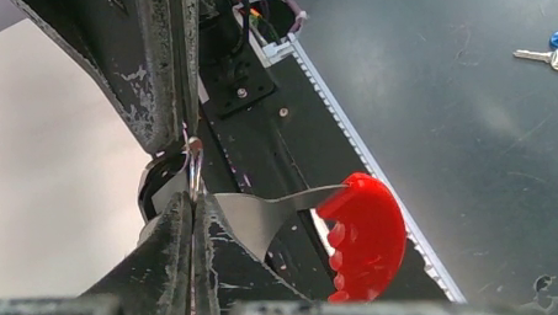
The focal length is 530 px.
camera to the surface at (524, 91) distance pls
Answer in m. Answer: about 0.530m
Could you check which is nearer to the camera, the surface at (479, 97) or the surface at (133, 97)? Answer: the surface at (133, 97)
Tell me the distance from the camera to the surface at (437, 14). Answer in m. Answer: about 0.596m
What's the distance from my viewpoint to the surface at (129, 246) (m)? Answer: about 0.532m
Camera distance of the surface at (51, 6) (m)? Answer: about 0.144m
what is distance of the surface at (233, 172) to the camera
Answer in m. Answer: about 0.549m
